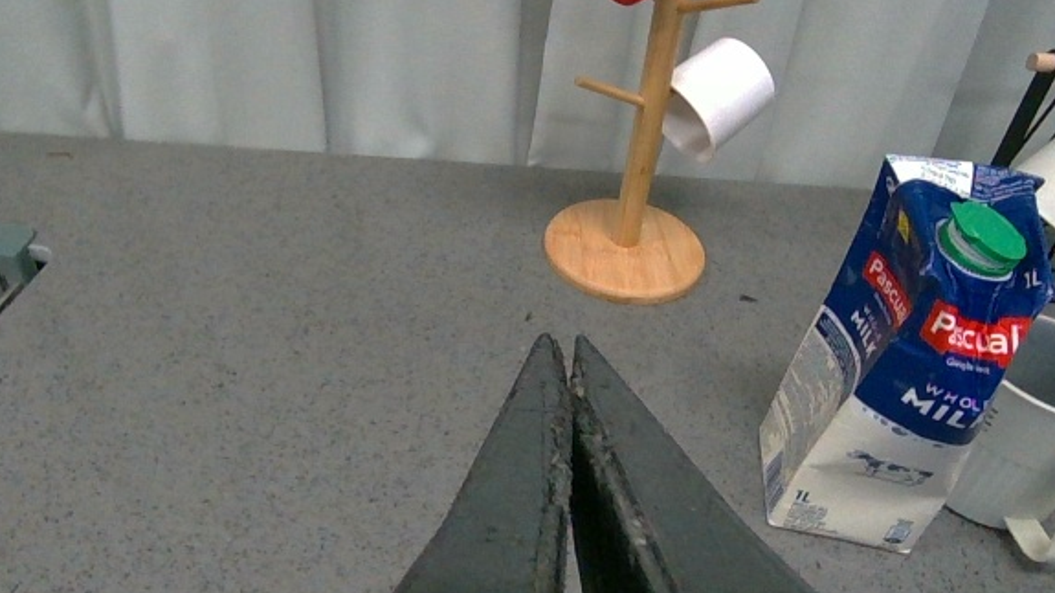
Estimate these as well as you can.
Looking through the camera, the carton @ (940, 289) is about 29 cm away.
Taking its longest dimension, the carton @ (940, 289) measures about 21 cm.
